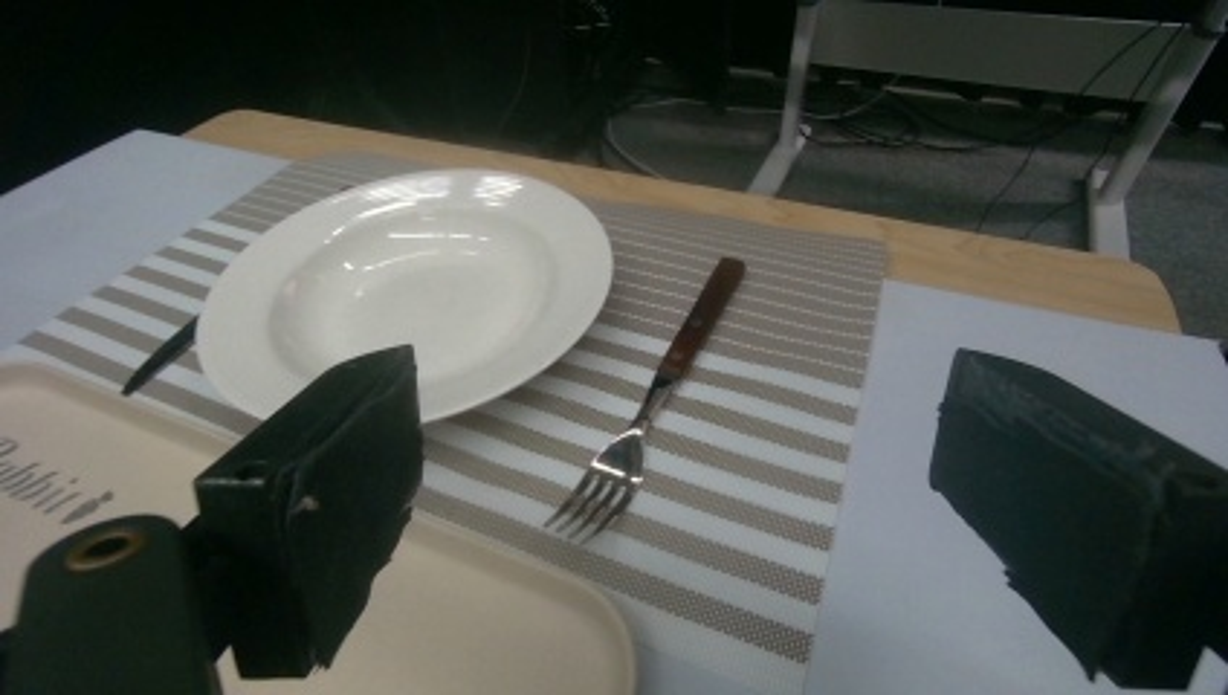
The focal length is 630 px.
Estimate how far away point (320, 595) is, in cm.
6.7
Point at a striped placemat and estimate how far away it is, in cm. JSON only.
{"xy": [711, 560], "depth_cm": 24.7}
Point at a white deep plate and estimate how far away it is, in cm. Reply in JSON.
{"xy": [450, 262], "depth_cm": 38.2}
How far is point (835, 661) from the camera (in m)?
0.22
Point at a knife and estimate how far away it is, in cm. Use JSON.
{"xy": [172, 348], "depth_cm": 35.0}
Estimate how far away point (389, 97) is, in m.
1.50
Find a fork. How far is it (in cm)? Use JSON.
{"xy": [595, 505], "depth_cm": 26.8}
